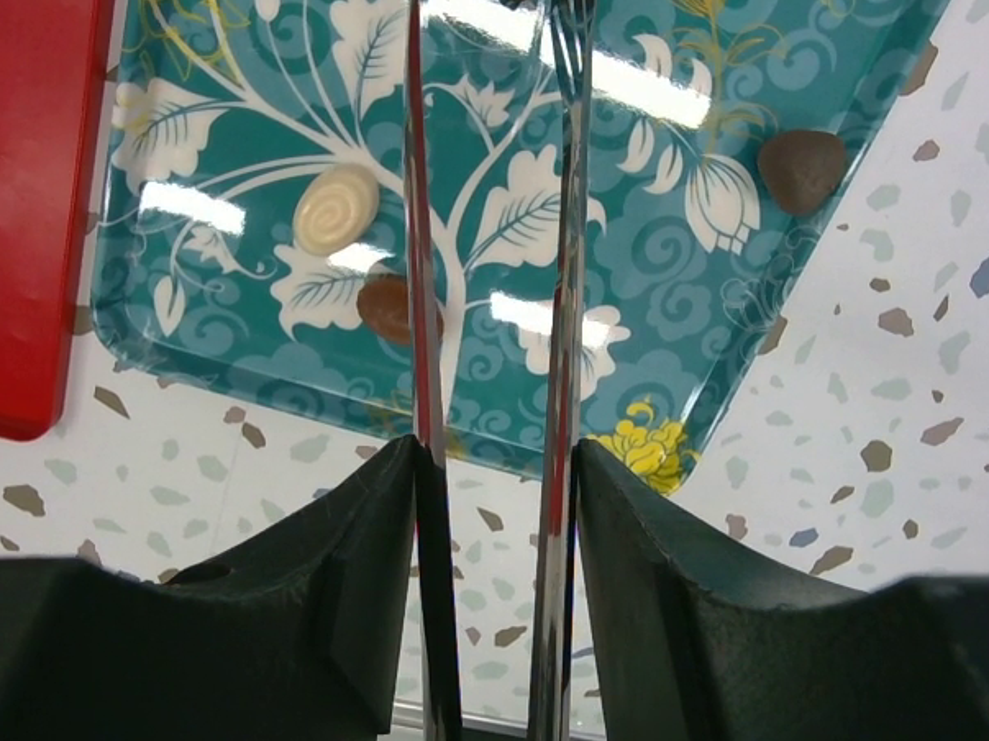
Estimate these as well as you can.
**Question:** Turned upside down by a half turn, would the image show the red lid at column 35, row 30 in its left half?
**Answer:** no

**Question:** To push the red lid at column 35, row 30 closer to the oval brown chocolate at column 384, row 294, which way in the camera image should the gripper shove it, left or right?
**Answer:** right

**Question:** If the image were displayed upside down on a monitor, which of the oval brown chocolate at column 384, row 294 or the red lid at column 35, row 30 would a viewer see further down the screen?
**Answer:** the red lid

